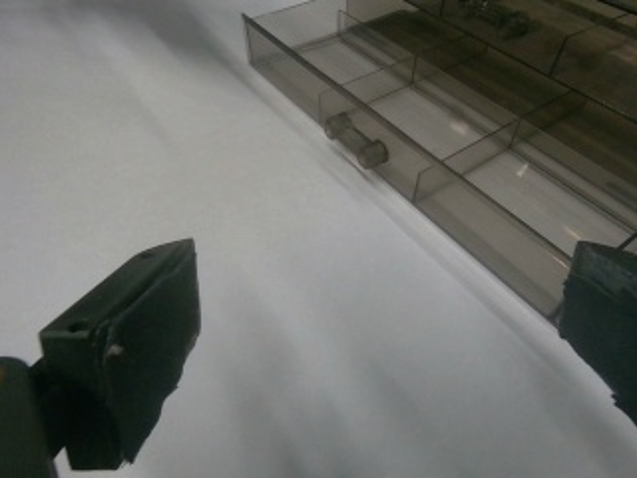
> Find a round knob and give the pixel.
<359, 140>
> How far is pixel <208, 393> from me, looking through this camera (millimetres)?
136 mm
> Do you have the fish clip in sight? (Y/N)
N
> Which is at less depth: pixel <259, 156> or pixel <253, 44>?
pixel <259, 156>
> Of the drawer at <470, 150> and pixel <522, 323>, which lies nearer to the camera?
pixel <522, 323>
